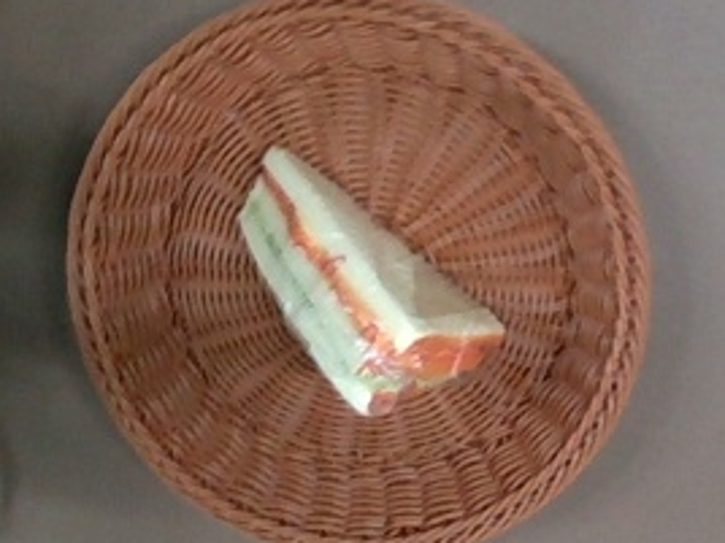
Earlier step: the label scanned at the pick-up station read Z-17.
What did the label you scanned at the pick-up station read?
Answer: The label read Z-17.
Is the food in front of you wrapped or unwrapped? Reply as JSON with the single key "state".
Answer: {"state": "wrapped"}
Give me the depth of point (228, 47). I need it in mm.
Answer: 522 mm.
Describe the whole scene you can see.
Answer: A round, reddish-brown woven basket sits on a plain grey surface, seen from above. Inside it lies a single wedge-shaped sandwich in clear wrapping, with orange-red and green filling showing between pale slices of bread.
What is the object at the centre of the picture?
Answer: A wrapped sandwich wedge
